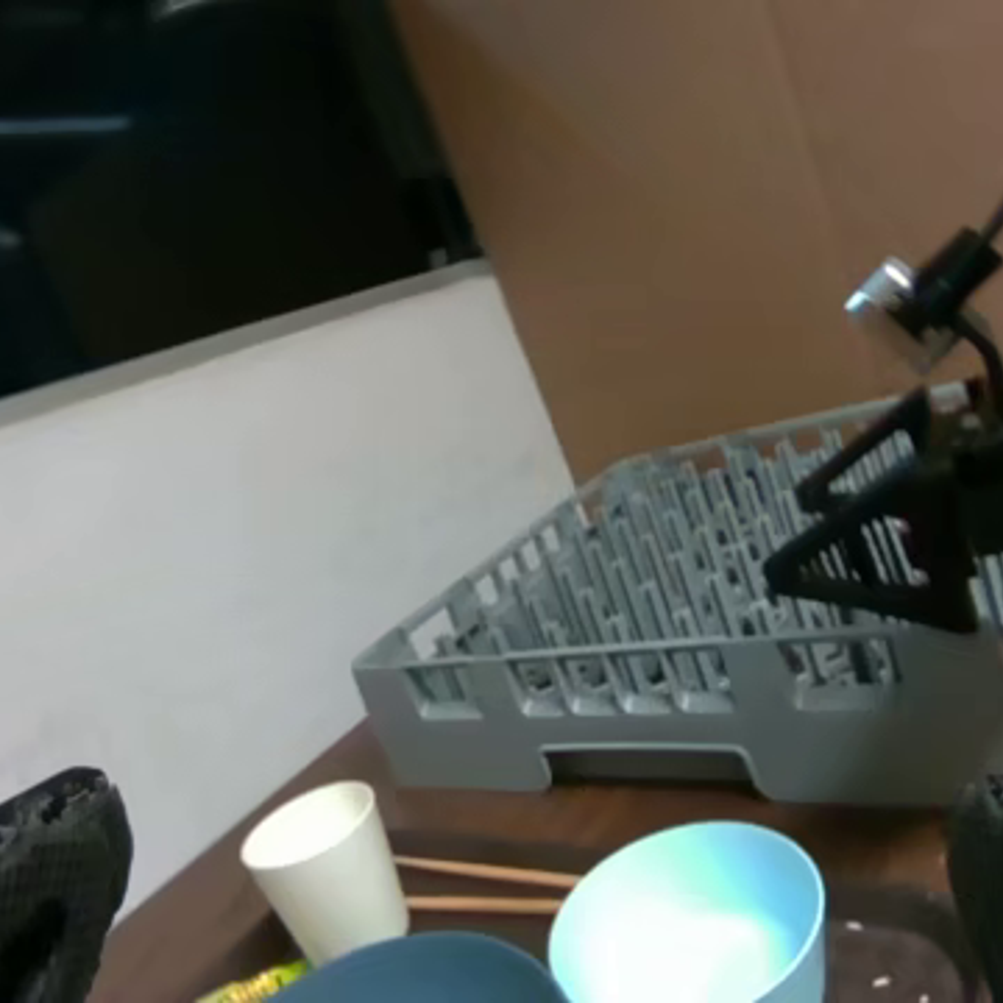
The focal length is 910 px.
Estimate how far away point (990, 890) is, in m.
0.09
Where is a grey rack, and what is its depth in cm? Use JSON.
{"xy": [605, 658], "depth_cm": 55.2}
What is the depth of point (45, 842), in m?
0.09
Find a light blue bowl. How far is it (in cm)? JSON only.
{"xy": [692, 918], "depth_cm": 43.2}
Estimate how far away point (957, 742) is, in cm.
44.4
